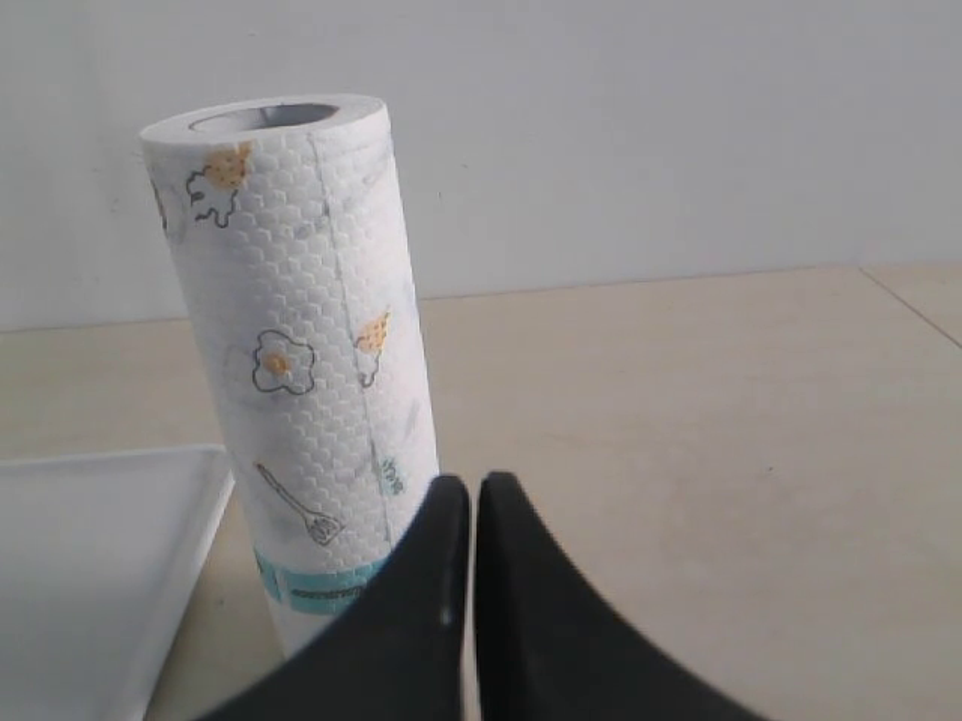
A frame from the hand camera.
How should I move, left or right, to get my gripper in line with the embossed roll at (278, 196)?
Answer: left
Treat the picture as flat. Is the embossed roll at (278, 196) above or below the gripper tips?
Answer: Above
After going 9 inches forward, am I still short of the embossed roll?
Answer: No
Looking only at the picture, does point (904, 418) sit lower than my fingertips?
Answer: No
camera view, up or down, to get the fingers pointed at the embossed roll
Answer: up
